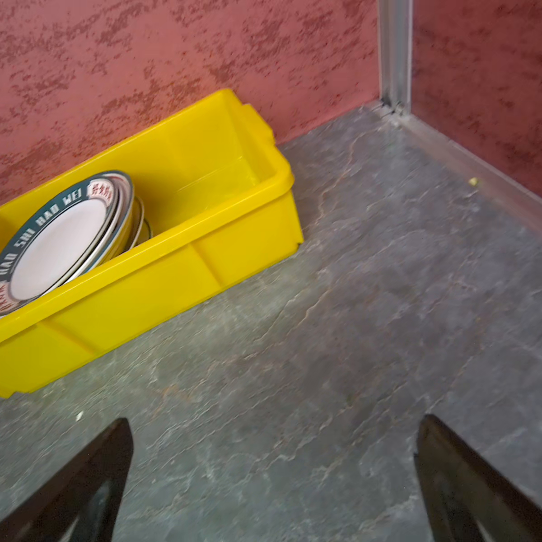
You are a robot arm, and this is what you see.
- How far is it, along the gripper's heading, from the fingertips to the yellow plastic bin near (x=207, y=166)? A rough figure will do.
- about 0.41m
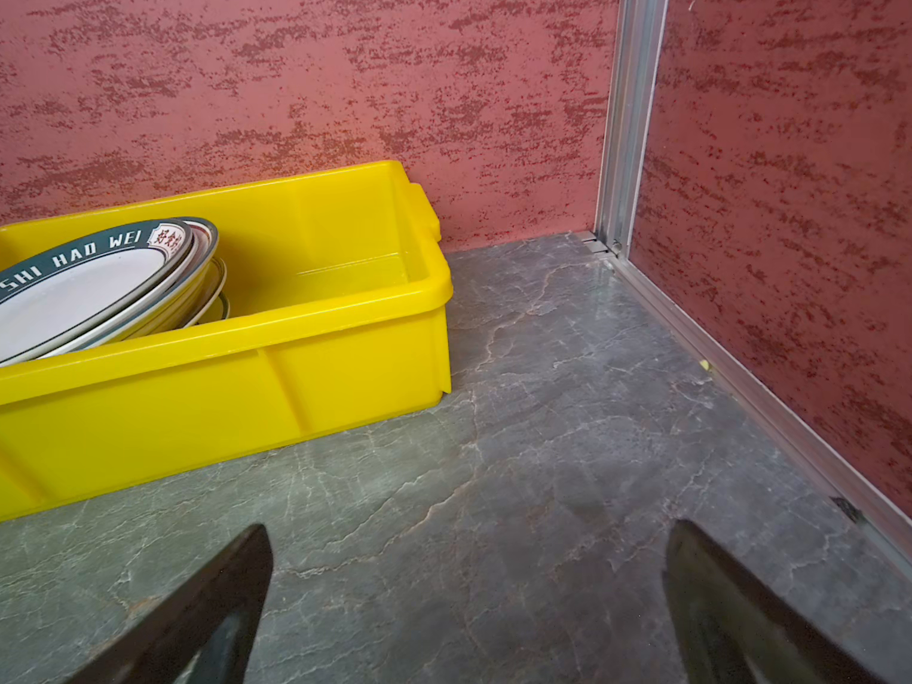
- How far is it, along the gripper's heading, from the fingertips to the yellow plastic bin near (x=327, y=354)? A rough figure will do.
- about 0.13m
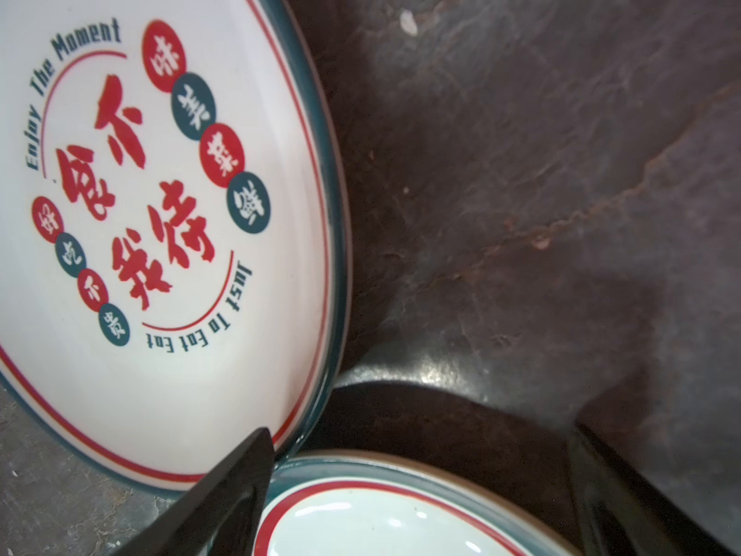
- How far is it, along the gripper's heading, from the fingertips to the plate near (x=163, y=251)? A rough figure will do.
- about 0.04m
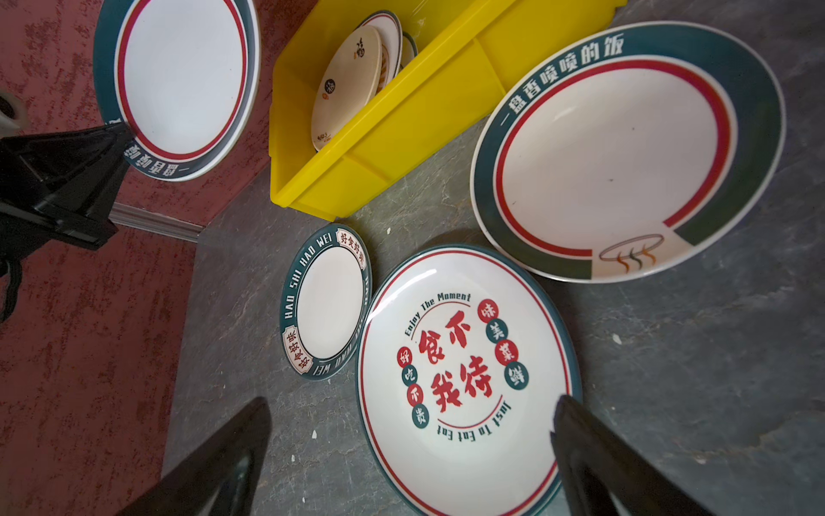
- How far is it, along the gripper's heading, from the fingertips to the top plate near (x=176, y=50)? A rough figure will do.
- about 0.21m
